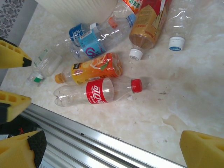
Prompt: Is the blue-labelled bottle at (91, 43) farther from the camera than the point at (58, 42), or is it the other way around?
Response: That's the point at (58, 42).

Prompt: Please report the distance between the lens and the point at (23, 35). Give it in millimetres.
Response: I'd estimate 743 mm.

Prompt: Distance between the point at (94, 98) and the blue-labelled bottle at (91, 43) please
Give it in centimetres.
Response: Approximately 14.5 cm.

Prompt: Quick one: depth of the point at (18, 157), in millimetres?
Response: Depth: 69 mm.

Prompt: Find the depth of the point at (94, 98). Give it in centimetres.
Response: 32.4 cm from the camera.

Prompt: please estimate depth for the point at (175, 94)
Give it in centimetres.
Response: It's 29.7 cm away.

